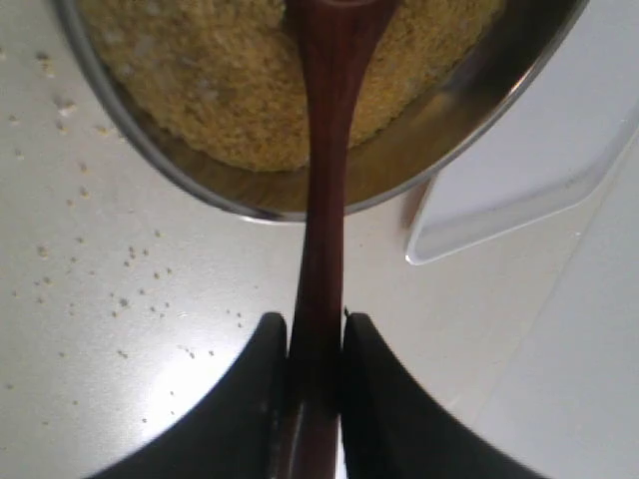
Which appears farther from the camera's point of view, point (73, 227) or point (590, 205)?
point (590, 205)

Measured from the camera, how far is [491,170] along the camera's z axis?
324 mm

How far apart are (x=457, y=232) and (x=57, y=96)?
0.274 meters

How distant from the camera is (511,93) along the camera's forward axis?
0.152 m

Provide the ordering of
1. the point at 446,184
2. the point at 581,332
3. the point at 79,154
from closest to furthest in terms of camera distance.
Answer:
the point at 79,154, the point at 446,184, the point at 581,332

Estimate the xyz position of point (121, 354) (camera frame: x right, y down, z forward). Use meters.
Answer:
(-0.087, 0.060, 0.220)

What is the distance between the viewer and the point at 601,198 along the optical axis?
20.78 inches

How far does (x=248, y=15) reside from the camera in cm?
10.4

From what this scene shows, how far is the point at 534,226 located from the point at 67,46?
0.422m

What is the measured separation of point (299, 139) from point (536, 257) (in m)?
0.460

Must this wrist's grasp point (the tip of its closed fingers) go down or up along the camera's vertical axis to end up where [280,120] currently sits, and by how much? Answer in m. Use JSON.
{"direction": "up", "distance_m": 0.057}

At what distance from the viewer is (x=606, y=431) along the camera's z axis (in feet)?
2.227

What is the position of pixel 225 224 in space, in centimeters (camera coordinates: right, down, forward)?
(-3.9, 0.2, 20.8)

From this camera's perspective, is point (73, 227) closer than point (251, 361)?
No

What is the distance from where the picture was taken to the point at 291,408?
0.324ft

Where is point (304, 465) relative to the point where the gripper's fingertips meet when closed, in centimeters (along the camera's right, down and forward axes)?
(-0.2, 1.6, -2.5)

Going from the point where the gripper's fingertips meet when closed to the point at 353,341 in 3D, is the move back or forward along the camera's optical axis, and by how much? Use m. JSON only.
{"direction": "back", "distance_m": 0.020}

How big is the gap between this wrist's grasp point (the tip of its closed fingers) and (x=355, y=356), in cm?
2.7

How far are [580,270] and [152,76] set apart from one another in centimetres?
63.0

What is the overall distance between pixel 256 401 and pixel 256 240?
0.151 m

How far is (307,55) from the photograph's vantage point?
11.3 cm

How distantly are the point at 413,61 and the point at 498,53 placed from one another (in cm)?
2.8

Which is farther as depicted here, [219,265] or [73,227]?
[219,265]

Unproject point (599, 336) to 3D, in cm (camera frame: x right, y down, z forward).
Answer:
(35.2, 14.8, 62.2)

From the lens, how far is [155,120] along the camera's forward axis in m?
0.100

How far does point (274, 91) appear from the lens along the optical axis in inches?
4.65

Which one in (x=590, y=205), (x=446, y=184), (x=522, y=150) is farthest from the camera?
(x=590, y=205)
